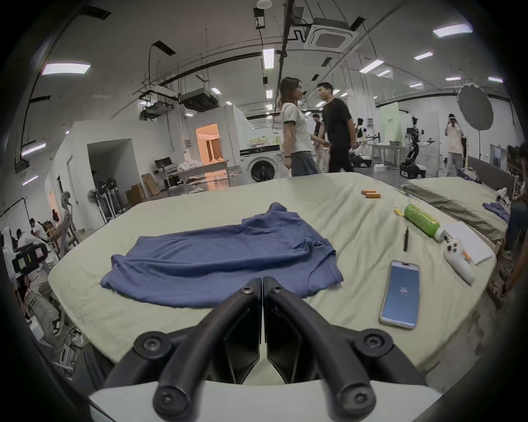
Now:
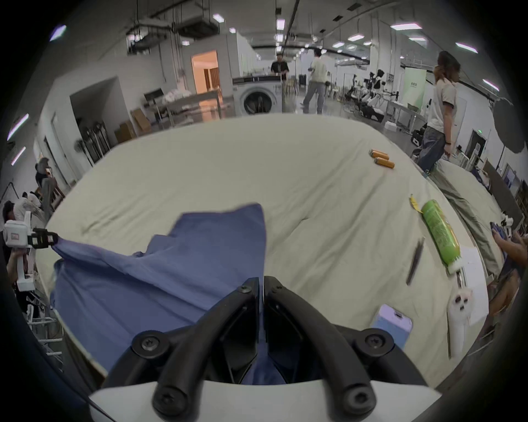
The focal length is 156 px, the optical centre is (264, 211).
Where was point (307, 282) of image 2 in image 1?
[341, 260]
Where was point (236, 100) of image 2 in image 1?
[244, 170]
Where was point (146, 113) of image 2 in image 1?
[156, 179]
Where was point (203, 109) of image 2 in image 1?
[208, 179]
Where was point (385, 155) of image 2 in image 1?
[373, 190]
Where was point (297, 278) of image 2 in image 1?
[334, 260]
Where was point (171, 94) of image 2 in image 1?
[185, 163]
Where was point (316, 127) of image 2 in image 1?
[318, 184]
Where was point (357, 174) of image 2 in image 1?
[354, 206]
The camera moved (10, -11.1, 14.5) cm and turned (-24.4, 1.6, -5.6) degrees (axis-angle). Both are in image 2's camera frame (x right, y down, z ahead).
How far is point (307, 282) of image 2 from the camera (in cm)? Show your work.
Match in image 1: (341, 260)
Lens distortion: too large to triangulate
Depth: about 19.5 cm
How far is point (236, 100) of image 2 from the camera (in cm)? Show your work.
Match in image 1: (244, 170)
Lens distortion: too large to triangulate
Depth: about 161.3 cm
